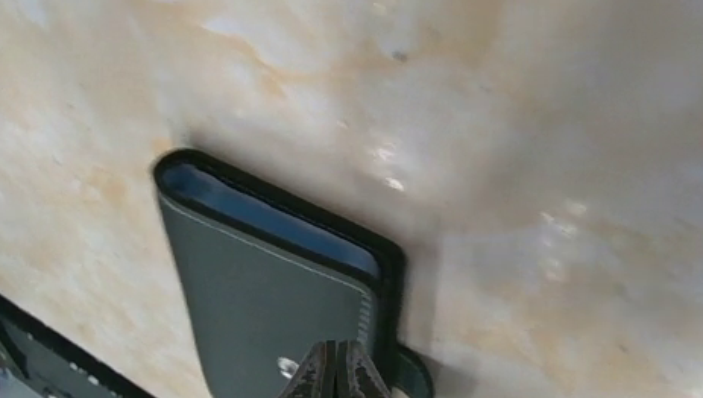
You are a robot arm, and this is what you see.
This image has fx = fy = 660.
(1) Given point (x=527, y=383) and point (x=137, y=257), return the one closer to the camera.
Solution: point (x=527, y=383)
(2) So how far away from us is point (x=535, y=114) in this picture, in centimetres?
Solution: 11.8 cm
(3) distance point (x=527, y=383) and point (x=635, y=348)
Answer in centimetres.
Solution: 3.6 cm
